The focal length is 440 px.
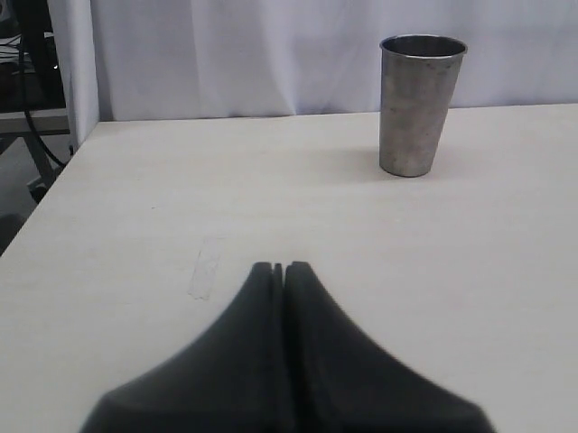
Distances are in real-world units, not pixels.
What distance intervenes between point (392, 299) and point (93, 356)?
229 mm

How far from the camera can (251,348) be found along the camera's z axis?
7.3 cm

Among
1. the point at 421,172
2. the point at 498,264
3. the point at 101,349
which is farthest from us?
the point at 421,172

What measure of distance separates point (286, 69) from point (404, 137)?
0.767ft

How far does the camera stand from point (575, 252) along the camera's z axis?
0.404 meters

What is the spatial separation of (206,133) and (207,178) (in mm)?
128

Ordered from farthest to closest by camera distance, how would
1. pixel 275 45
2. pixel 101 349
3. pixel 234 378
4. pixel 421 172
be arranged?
pixel 275 45 > pixel 421 172 > pixel 101 349 > pixel 234 378

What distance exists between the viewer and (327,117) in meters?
0.671

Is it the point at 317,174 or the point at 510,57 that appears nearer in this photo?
the point at 317,174

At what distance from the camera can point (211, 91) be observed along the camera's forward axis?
2.133 ft

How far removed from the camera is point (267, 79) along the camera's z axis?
64.7cm

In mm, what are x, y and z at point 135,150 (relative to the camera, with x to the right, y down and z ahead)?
(-202, -61, 593)

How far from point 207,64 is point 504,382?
0.521 meters

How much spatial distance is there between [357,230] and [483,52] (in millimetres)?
389

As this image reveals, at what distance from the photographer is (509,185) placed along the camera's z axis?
50.0 cm

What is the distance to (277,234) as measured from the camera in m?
0.435

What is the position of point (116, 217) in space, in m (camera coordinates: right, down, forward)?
(-0.177, 0.022, 0.465)

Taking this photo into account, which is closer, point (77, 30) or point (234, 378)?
point (234, 378)

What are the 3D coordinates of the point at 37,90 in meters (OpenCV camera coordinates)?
(-0.427, -0.181, 0.768)

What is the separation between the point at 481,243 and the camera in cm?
41.7

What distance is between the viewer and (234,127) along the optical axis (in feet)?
2.132

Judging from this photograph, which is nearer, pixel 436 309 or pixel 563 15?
pixel 436 309

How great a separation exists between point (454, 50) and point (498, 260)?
22.5 centimetres
